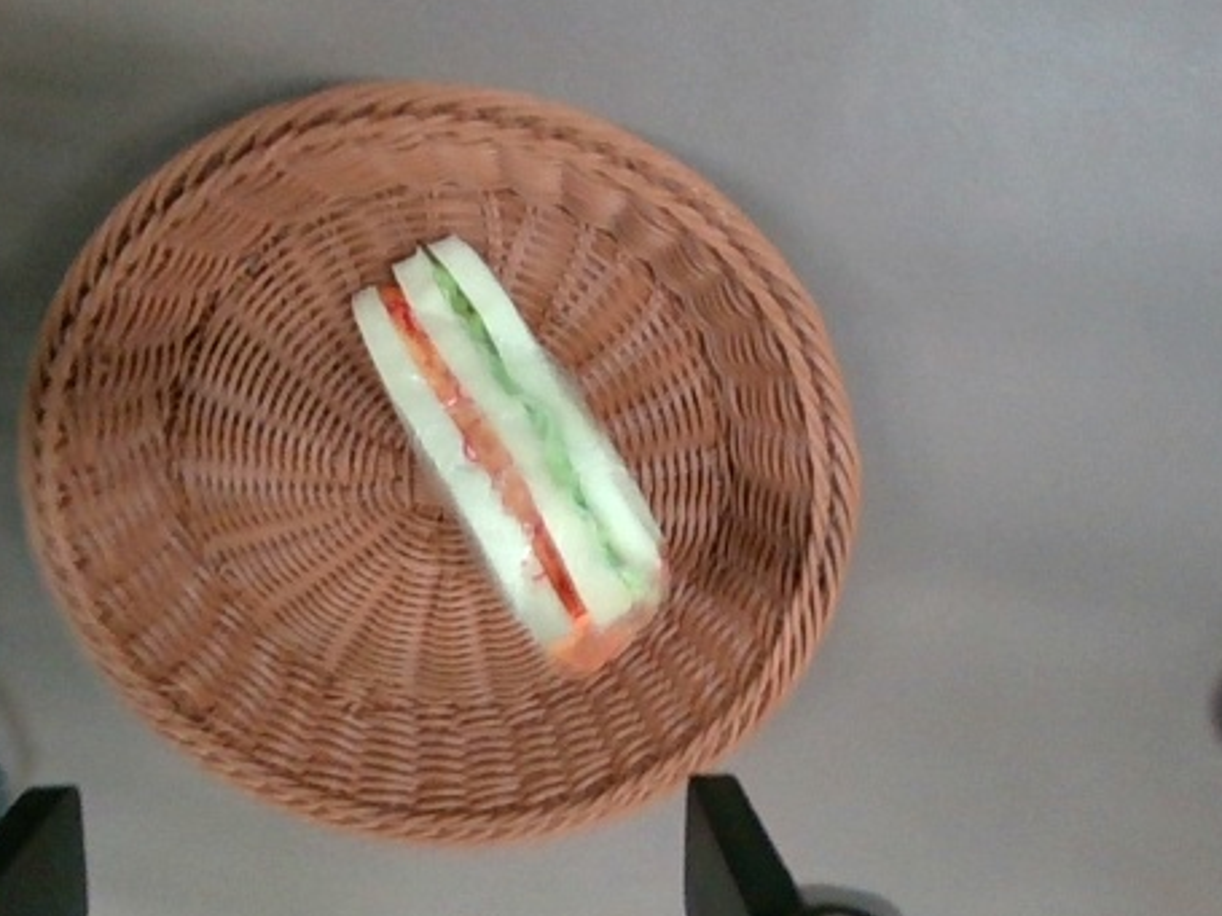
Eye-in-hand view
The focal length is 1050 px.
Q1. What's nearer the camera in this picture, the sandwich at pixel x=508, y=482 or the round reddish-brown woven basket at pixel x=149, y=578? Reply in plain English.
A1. In the comparison between the sandwich at pixel x=508, y=482 and the round reddish-brown woven basket at pixel x=149, y=578, the closer to the camera is the sandwich.

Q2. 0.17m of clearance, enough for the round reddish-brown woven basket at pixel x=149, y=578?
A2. no

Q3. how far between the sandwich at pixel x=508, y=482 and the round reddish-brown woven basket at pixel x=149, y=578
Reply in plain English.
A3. Straight-line distance, the sandwich at pixel x=508, y=482 to the round reddish-brown woven basket at pixel x=149, y=578: 17.5cm.

